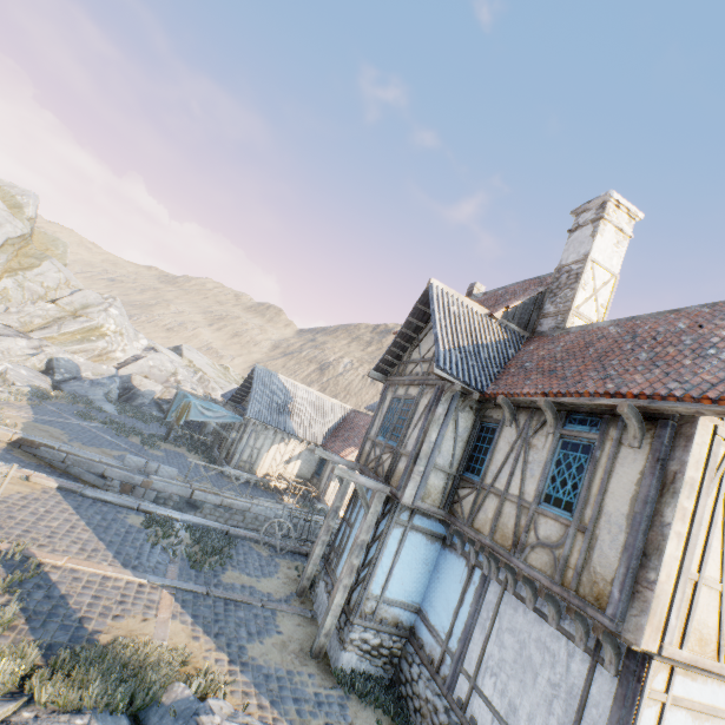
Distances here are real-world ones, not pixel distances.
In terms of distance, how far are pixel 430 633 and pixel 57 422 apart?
18782mm

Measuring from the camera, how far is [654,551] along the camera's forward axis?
4.76m

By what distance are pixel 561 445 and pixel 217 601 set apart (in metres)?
8.64

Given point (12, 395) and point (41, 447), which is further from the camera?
point (12, 395)

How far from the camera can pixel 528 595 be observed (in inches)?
256

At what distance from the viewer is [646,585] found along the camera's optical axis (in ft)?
15.4

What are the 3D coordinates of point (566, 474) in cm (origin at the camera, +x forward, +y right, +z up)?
(633, 346, -191)

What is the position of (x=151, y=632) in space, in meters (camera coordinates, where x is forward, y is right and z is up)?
(7.27, -4.07, -5.23)

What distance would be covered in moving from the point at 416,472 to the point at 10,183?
39811 mm

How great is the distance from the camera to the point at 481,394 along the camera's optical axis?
28.7 ft

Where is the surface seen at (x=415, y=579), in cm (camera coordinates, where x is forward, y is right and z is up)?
(913, 131, -531)

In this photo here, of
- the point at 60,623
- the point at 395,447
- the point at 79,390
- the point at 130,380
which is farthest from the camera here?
the point at 130,380

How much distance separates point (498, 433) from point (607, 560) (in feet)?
11.1

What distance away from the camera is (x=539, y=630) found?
6189 millimetres

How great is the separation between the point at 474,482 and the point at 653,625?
156 inches

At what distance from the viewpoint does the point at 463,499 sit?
844cm

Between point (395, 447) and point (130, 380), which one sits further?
point (130, 380)

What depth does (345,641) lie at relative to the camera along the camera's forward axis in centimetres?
839

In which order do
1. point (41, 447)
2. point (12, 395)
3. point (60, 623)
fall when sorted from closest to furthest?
1. point (60, 623)
2. point (41, 447)
3. point (12, 395)

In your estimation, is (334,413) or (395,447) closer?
(395,447)

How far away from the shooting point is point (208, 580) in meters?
9.86

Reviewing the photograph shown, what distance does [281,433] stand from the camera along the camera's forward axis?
75.0 feet

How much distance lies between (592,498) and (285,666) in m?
7.03
